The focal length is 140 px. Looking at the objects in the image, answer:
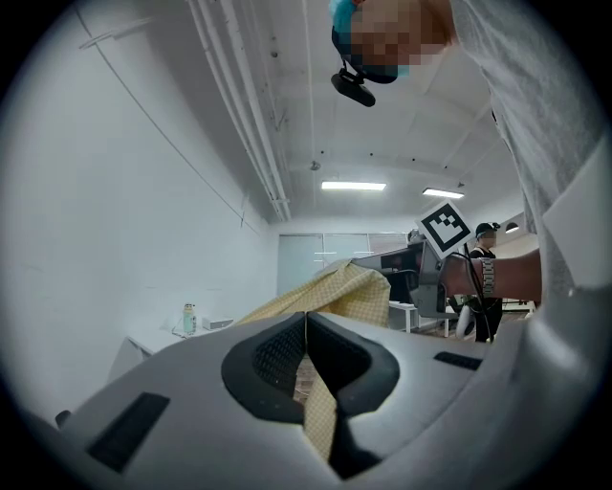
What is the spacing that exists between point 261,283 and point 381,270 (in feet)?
9.671

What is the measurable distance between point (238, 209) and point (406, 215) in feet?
13.518

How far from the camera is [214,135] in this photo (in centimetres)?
132.9

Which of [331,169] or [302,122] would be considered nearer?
[302,122]

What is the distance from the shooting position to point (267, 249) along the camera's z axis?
3.334 m

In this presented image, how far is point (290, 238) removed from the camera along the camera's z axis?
348.7 centimetres

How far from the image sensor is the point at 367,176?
3007mm

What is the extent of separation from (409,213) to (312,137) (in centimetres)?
345.6

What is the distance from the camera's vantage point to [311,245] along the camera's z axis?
134.28 inches

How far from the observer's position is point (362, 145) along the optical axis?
249.2 centimetres

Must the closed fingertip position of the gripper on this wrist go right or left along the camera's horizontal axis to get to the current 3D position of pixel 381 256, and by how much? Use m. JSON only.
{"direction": "right", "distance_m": 0.110}

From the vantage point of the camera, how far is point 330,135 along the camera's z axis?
2.338 metres

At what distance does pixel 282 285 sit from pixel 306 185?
2505 mm

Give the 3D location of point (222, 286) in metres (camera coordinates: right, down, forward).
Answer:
(-0.993, 0.534, 1.573)

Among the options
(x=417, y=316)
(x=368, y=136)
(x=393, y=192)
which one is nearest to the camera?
(x=368, y=136)

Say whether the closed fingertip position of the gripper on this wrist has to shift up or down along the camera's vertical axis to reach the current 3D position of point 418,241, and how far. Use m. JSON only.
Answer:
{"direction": "up", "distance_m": 0.055}

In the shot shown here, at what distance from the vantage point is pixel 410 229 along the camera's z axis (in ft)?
11.137

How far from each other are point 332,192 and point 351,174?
2.627ft

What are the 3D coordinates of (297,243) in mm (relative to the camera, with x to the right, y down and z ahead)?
(-158, 22, 3443)

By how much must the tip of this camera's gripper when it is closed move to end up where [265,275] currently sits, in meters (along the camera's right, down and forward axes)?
(-0.876, 0.670, 2.995)

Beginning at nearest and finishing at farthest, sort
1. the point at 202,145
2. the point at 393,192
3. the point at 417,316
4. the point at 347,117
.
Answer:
the point at 202,145
the point at 347,117
the point at 417,316
the point at 393,192

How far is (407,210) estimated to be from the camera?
139.31 inches

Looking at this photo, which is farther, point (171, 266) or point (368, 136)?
point (368, 136)

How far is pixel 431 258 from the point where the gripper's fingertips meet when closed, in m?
0.170

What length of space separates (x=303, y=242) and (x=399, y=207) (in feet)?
9.386

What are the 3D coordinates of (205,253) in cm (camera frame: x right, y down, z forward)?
(-102.7, 10.9, 132.2)

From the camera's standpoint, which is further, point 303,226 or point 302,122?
point 303,226
